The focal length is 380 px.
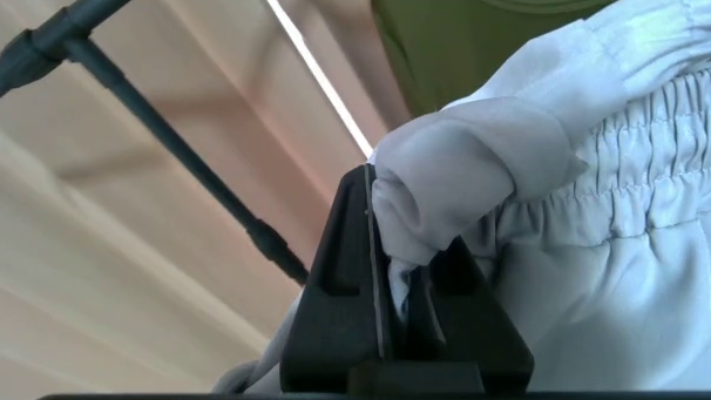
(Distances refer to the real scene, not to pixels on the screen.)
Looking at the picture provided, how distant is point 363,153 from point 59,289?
539 millimetres

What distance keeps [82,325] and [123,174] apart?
0.32 metres

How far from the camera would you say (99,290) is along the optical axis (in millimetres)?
622

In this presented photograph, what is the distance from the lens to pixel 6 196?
0.49 metres

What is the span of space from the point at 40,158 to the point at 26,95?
8.3cm

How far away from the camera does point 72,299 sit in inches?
24.37

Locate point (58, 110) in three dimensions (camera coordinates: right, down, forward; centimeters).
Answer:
(-36.7, -11.0, 45.5)

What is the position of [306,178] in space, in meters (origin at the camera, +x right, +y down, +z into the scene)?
(-0.091, -0.040, 0.696)

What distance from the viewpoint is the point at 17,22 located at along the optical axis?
1.271 ft

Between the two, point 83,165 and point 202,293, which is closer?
point 83,165

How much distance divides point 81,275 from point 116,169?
204 mm

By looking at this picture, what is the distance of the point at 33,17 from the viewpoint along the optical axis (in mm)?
390

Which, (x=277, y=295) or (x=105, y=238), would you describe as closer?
(x=105, y=238)

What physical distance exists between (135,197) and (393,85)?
41.9cm

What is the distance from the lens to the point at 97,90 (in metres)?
0.47

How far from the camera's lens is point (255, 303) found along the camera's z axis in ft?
2.53

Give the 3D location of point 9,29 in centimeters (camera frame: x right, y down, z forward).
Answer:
(-36.6, -18.0, 38.9)

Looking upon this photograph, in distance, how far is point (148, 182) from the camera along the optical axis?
0.56m

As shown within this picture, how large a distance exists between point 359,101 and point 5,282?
0.61 meters

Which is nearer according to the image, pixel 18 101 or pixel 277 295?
pixel 18 101

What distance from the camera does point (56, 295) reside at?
0.61 meters
